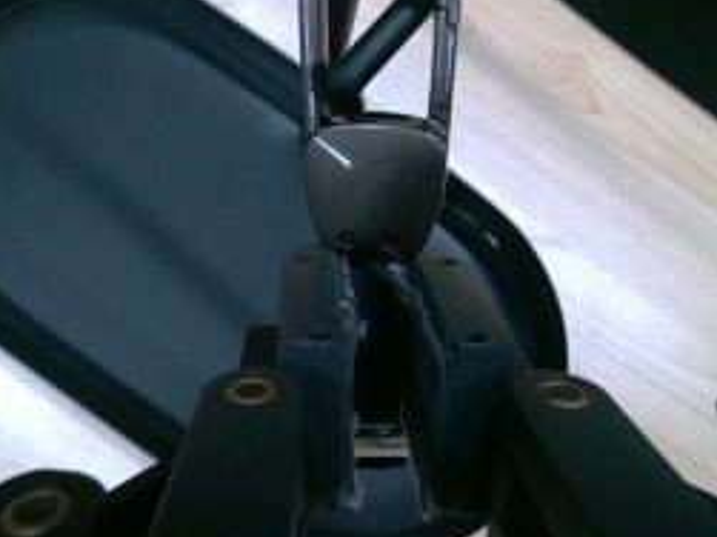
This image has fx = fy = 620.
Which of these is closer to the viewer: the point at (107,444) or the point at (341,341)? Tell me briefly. Should be the point at (341,341).
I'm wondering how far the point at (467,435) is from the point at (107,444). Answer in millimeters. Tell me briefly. Best guess: 213 millimetres.
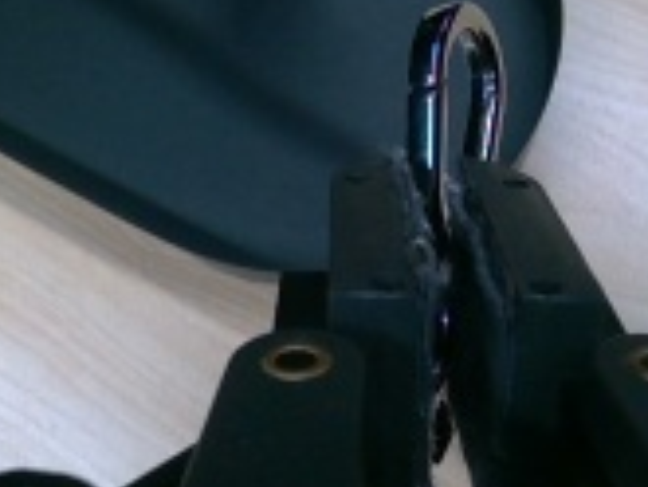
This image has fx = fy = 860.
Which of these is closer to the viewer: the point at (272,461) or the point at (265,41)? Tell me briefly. Should be the point at (272,461).
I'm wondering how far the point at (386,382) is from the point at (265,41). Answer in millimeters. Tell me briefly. Best guess: 217 millimetres.
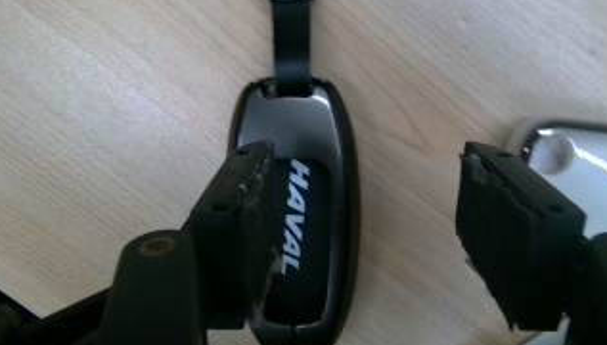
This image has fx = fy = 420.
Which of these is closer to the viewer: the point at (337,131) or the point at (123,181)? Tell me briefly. Should be the point at (337,131).
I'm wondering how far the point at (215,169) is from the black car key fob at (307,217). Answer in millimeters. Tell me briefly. Best guess: 40 millimetres.
